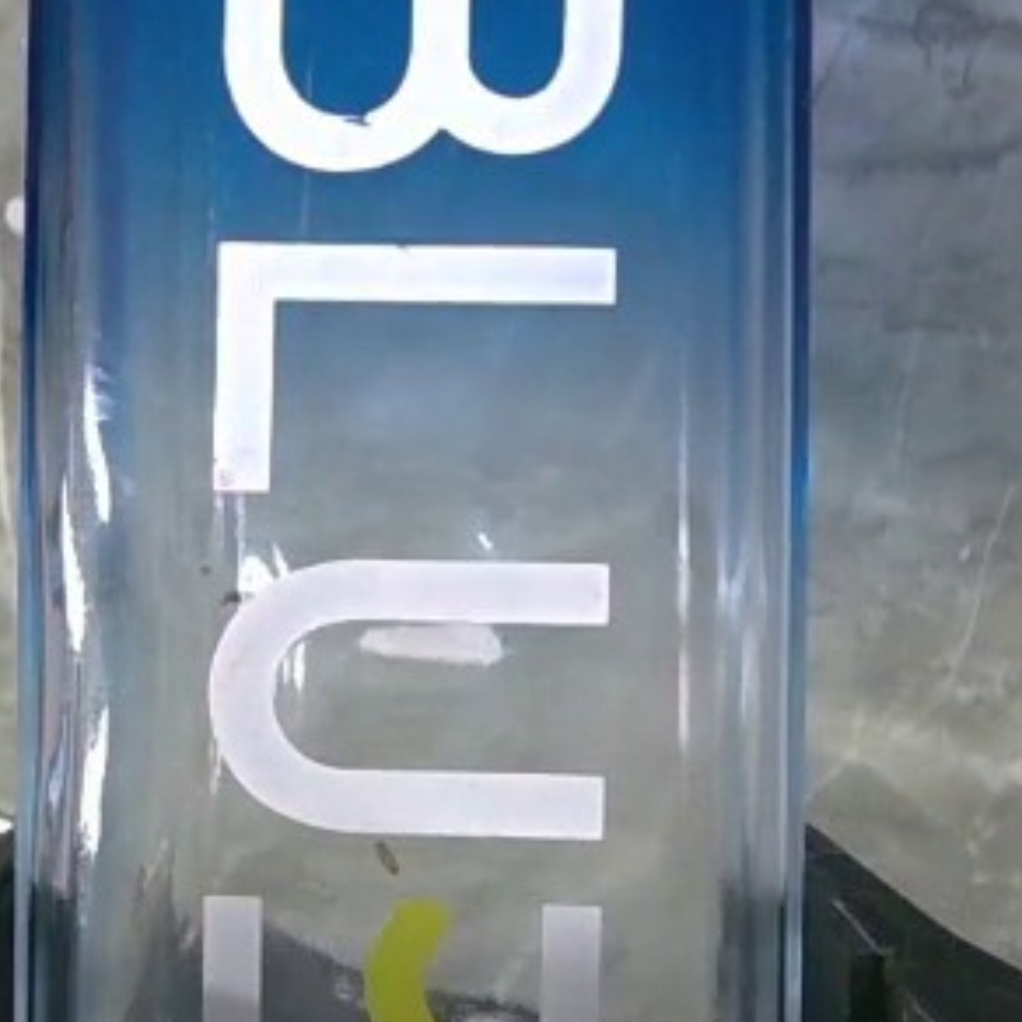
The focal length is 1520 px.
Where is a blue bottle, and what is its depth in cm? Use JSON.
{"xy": [418, 201], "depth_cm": 11.0}
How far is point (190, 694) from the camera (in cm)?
11.0
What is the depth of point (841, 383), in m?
0.242
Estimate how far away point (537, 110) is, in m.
0.110
